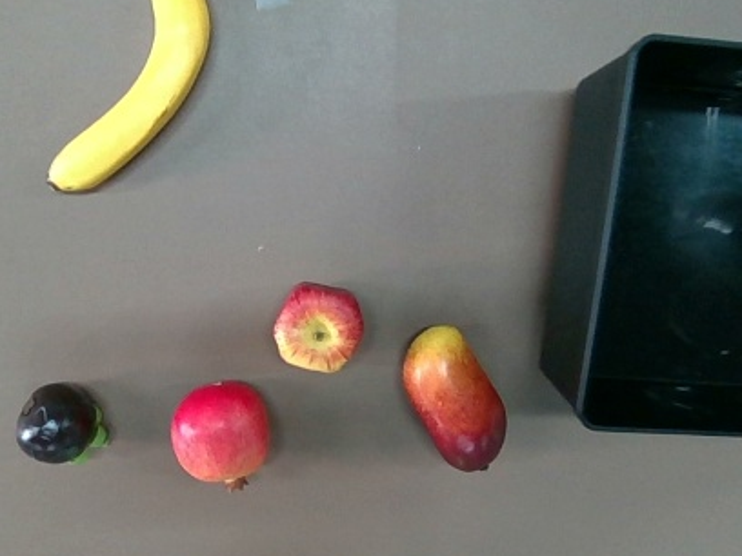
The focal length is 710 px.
A hand sweeping in sideways from the right side of the frame would come level with which one first, the apple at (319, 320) or the banana? The apple
If you spun the picture half a turn, which of the apple or the red fruit at (222, 418) would sit higher in the frame? The red fruit
Counting items across the picture from one side, which side, left or right, should you count from for the elongated red-yellow fruit at (457, 402) to be counted before the red fruit at (222, 418)? Right
Taking error as where the robot ended minus where it should be, in image x increasing rightward: if it should be at the banana but ended at the elongated red-yellow fruit at (457, 402), is the error negative or positive? Positive
